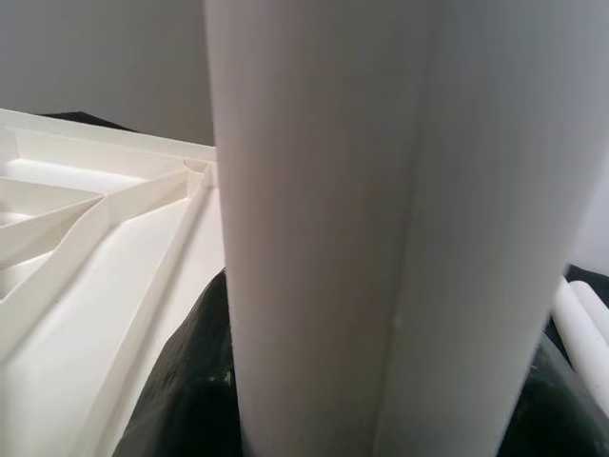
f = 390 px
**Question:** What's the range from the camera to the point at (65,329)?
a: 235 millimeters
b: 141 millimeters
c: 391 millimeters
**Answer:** a

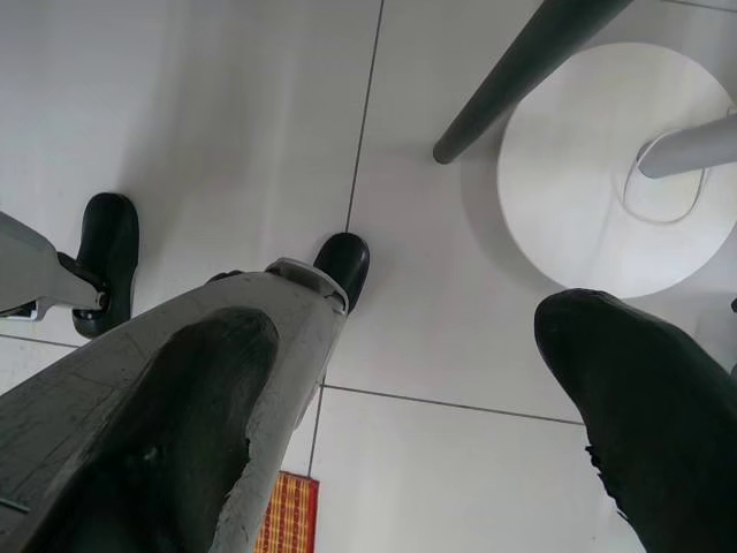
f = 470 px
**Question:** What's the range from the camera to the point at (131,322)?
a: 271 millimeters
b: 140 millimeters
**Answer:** b

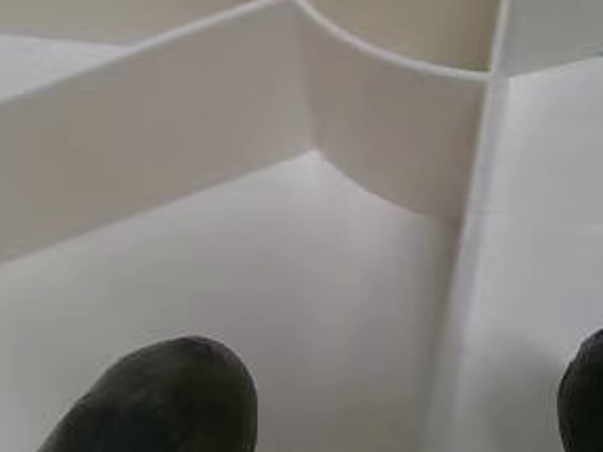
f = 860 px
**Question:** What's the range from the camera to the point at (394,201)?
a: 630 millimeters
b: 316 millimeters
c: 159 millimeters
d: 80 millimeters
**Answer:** c

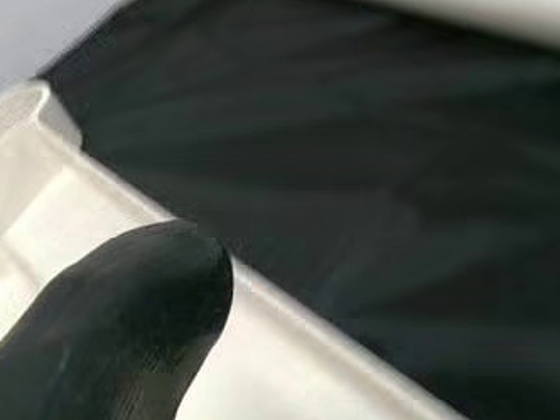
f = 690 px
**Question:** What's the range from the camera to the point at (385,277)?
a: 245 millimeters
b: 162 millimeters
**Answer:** a

